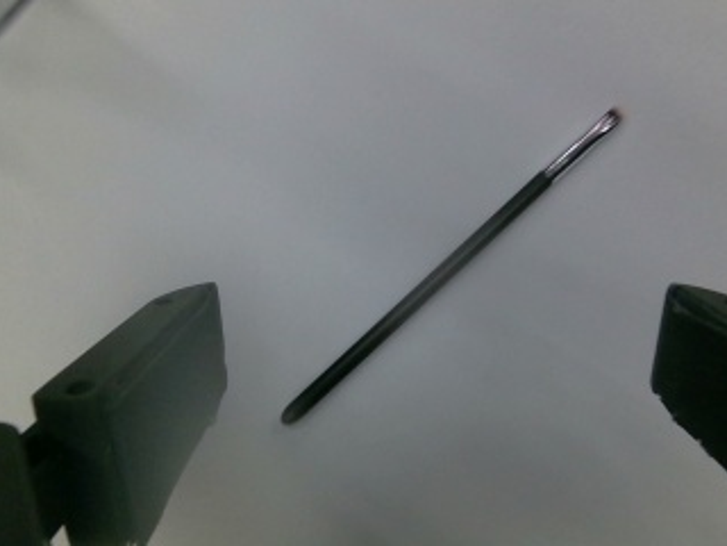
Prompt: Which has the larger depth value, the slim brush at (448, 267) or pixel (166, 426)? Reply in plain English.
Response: The slim brush at (448, 267) is more distant.

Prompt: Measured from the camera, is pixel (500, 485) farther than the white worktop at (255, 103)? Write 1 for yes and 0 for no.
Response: 0

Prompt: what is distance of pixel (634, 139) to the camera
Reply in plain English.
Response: Looks like 160mm.

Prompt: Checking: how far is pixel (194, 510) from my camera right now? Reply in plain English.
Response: Pixel (194, 510) sits about 156mm away.

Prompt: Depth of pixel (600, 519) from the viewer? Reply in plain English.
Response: Pixel (600, 519) sits about 143mm away.

